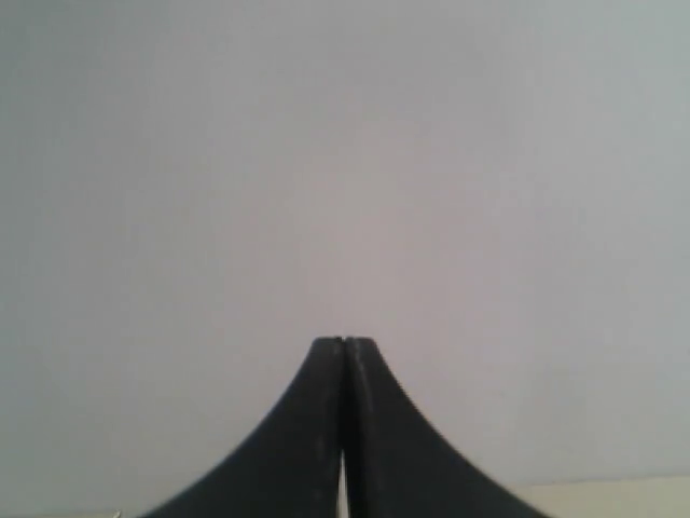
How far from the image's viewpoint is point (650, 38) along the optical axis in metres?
0.644

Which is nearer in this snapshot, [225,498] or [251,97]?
[225,498]

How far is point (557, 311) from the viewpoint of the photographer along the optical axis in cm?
67.4

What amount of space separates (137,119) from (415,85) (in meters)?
0.354

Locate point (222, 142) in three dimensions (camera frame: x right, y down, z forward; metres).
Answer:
(-0.153, -0.117, 0.677)

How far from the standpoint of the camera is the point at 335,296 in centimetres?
68.9

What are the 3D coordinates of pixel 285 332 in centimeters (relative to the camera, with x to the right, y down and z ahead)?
(-7.6, 12.8, 69.5)

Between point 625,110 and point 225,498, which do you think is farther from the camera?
point 625,110

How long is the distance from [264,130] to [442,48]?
0.799 ft

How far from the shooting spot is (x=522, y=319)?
0.678m

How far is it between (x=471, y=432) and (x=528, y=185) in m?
0.325

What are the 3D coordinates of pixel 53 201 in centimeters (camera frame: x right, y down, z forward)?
(-37.5, -4.4, 69.3)

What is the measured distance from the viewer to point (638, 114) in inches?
25.63

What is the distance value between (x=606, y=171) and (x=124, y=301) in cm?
63.3

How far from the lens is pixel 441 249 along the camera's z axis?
2.221ft

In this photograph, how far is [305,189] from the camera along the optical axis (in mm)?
681

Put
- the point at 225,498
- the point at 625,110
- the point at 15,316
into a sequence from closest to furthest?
the point at 225,498 → the point at 625,110 → the point at 15,316

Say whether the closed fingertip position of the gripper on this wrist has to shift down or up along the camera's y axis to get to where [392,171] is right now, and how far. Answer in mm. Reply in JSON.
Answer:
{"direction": "up", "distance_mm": 113}

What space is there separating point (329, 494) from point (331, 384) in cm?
2.9

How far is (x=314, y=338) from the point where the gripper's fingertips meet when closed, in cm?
58.5

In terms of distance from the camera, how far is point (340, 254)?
68.5 centimetres

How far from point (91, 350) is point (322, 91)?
17.88 inches

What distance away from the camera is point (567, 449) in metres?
0.688

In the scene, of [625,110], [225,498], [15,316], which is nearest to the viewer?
[225,498]

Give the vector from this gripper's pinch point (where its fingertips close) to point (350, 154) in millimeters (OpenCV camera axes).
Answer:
(8, -134, 555)

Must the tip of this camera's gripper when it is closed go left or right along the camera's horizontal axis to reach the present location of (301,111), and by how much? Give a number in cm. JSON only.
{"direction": "left", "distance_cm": 5.4}

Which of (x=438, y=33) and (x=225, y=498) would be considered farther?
(x=438, y=33)
